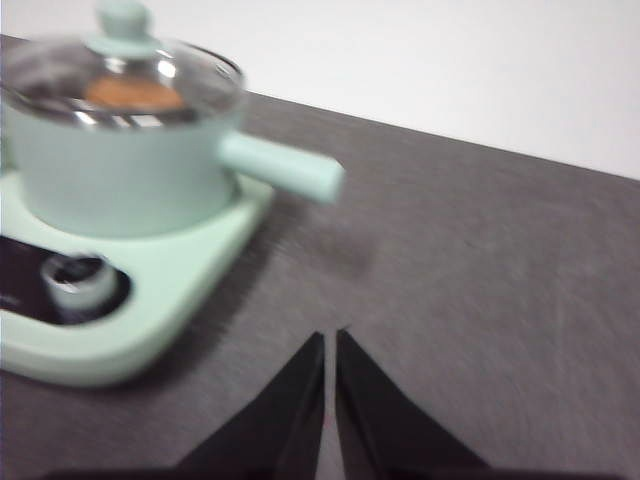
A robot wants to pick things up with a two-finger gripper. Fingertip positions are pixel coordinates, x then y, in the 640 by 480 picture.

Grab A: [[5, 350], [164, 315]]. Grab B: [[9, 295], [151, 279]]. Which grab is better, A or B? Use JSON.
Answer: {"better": "B", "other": "misses"}

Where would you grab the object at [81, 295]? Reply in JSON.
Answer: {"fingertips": [[26, 302], [136, 280]]}

